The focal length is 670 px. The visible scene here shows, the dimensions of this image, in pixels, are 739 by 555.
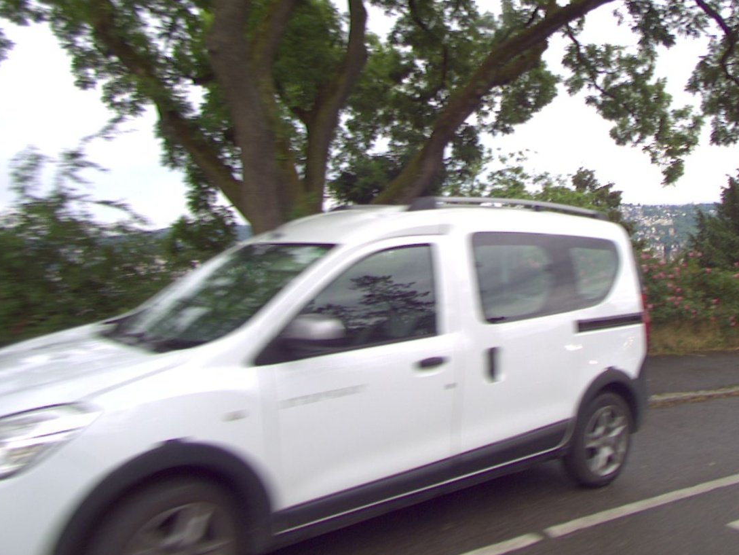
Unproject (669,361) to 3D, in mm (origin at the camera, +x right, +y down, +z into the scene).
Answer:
(4094, 1113, 8786)

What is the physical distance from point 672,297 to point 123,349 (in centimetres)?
861

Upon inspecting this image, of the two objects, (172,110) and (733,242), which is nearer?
(172,110)

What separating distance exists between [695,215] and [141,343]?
22.6 m

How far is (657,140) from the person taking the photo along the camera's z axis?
15860 millimetres

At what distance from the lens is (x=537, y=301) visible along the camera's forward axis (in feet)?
13.5

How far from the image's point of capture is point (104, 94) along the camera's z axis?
14.9 meters

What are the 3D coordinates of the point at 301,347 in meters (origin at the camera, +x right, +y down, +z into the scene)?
(-0.45, 0.46, 4.71)

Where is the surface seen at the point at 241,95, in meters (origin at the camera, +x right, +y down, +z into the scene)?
(-1.38, -1.92, 7.62)

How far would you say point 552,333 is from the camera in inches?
156

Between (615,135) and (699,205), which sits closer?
(615,135)

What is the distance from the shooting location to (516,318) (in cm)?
385

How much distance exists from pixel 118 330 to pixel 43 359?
88 centimetres

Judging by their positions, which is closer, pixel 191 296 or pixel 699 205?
pixel 191 296

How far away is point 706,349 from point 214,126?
25.8ft

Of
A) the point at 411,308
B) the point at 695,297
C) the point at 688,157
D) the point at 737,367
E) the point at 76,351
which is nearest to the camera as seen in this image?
the point at 76,351

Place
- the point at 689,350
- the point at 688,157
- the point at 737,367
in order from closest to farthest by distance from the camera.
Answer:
1. the point at 737,367
2. the point at 689,350
3. the point at 688,157

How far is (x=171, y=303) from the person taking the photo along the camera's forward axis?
4.13 metres

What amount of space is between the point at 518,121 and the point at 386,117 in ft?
10.8

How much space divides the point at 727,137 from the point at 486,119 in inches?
229

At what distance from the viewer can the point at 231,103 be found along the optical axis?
771cm

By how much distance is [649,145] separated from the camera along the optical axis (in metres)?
15.8

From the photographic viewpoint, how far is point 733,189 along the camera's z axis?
822 inches
